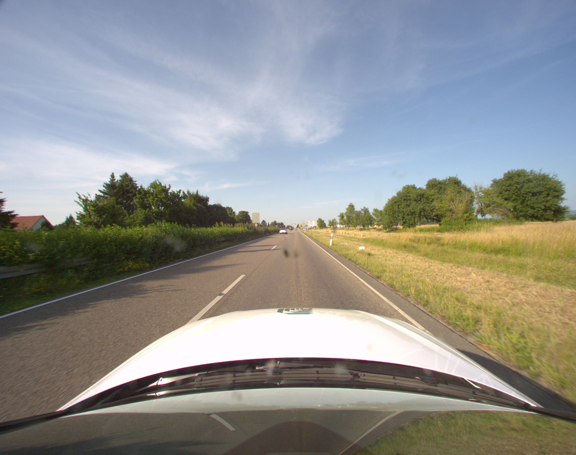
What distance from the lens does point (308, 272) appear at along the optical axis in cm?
740

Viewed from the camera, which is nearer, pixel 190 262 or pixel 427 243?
pixel 190 262

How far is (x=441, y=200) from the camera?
131ft

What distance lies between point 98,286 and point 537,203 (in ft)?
160

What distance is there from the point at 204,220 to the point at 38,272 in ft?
175

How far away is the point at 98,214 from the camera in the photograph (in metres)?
28.0

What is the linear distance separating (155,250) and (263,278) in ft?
20.2

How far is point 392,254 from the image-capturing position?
41.0 feet

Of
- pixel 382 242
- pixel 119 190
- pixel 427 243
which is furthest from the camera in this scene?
pixel 119 190

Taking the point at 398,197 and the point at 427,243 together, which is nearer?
the point at 427,243

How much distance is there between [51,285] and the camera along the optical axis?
5.20m

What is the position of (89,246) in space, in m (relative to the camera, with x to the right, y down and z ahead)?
(-6.25, 0.60, 6.66)

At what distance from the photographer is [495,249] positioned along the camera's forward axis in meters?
10.4

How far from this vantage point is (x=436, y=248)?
39.6 feet

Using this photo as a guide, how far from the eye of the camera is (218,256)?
39.6ft

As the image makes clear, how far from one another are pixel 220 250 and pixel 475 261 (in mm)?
14114

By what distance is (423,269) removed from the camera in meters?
7.19

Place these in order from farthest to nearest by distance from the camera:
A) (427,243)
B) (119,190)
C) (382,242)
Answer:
(119,190) → (382,242) → (427,243)

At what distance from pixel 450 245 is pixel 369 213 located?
68.2 meters

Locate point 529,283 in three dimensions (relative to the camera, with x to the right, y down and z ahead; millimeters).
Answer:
(6416, 1524, 5820)

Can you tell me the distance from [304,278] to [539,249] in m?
10.1

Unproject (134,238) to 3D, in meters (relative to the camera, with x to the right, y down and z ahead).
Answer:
(-6.28, 0.47, 8.61)

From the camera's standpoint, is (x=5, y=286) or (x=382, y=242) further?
(x=382, y=242)
